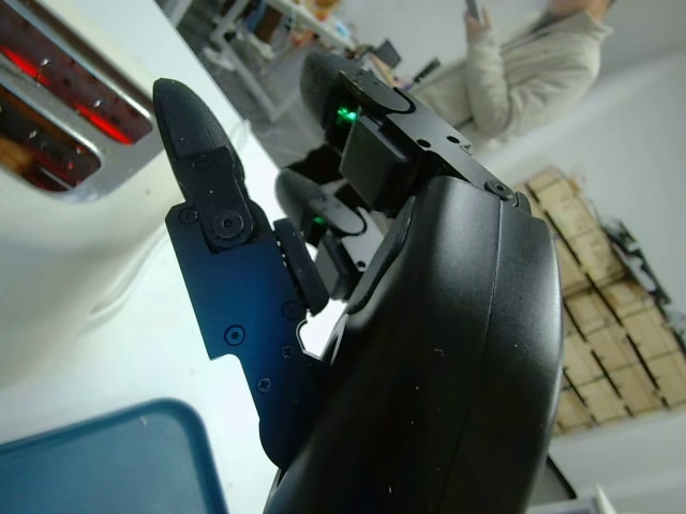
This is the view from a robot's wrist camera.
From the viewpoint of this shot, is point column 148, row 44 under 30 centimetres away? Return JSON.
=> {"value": false}
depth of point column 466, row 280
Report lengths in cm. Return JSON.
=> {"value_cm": 6.1}
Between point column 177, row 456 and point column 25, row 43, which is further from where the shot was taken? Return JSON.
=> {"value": "point column 177, row 456"}
